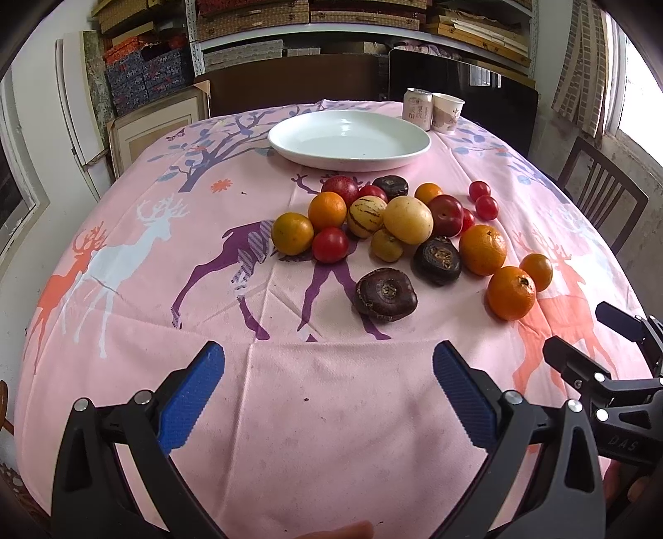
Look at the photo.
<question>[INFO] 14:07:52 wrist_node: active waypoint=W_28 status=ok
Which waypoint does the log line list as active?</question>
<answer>W_28</answer>
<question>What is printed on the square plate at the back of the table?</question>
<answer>The plate at the back is not square; it is oval and plain, with no print visible.</answer>
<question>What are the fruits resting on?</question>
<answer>They are on a table covered with a pink cloth patterned with deer and trees.</answer>
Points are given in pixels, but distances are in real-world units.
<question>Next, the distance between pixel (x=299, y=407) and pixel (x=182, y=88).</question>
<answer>Approx. 1511 millimeters.</answer>
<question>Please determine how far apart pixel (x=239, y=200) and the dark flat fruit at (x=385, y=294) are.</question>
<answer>Approx. 211 millimeters.</answer>
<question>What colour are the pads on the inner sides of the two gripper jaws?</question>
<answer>Blue</answer>
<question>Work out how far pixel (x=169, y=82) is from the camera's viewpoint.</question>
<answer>Approx. 864 millimeters.</answer>
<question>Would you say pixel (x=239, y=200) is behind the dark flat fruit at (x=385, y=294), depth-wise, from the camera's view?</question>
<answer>Yes.</answer>
